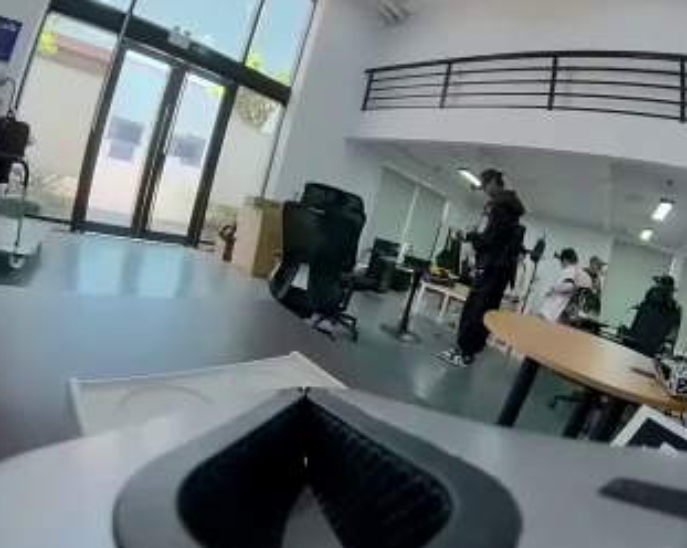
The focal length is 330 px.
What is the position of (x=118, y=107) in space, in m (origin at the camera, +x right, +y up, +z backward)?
(-2.783, 2.026, -3.235)

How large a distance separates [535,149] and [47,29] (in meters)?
6.082

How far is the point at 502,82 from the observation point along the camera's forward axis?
3.989m

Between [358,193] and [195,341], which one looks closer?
[195,341]

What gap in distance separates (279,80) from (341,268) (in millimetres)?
3988

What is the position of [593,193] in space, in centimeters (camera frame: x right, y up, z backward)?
(412.5, 118.8, -478.1)

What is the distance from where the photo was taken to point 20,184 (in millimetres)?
2741

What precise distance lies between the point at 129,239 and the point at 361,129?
13.723 ft

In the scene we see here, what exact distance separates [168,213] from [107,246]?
113.3 centimetres

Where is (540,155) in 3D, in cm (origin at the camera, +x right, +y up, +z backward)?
(265.5, 149.2, -398.8)

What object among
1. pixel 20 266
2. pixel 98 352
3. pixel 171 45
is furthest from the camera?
pixel 171 45

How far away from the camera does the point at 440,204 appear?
8.537 meters

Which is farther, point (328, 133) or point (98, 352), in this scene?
point (328, 133)

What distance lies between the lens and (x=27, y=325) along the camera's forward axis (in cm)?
45.8

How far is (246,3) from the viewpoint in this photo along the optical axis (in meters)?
3.828

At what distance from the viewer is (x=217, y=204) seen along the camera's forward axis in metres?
4.671

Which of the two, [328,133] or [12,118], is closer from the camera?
[12,118]

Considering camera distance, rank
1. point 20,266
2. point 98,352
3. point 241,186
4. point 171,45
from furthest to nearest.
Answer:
point 241,186 > point 171,45 > point 20,266 > point 98,352

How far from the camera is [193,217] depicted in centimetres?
448.6

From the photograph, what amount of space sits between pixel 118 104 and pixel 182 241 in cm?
209.8

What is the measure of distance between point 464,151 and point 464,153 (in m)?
0.167

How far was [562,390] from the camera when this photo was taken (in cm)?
334.7

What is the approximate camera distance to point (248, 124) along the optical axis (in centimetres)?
458.9
